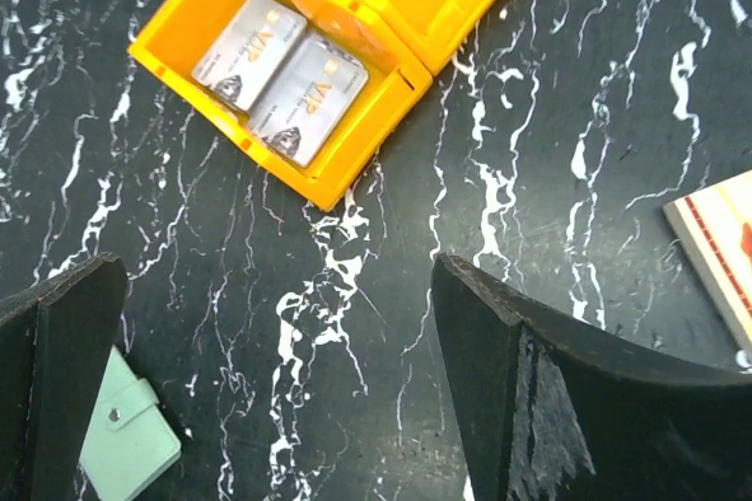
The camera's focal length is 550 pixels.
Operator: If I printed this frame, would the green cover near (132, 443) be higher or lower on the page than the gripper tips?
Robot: lower
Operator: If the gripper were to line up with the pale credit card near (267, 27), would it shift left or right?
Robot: left
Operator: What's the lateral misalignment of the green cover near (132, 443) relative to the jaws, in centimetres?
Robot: left: 11.9 cm
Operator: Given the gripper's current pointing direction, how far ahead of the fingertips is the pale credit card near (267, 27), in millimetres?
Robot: 299 mm
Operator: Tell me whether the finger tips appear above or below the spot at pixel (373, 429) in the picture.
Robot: above
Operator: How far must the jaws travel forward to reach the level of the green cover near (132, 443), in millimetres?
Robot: 44 mm
